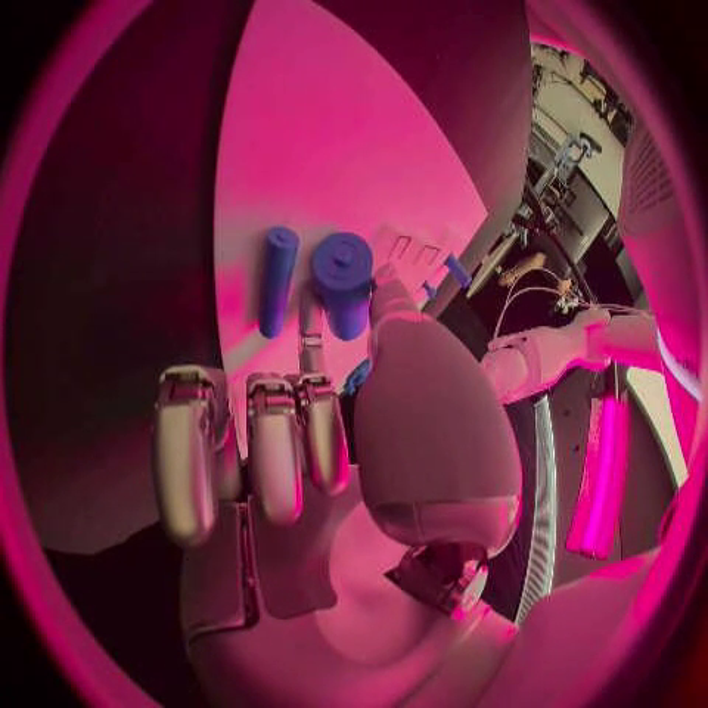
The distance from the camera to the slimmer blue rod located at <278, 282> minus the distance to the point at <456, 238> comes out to -6.3 inches.
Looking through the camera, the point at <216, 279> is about 3.0 inches away.
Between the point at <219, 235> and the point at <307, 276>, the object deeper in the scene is the point at <307, 276>.
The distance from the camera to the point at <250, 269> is 3.4 inches.
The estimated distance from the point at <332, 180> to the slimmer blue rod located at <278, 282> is 1.9 inches.
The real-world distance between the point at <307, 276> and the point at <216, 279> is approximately 2.2 inches.
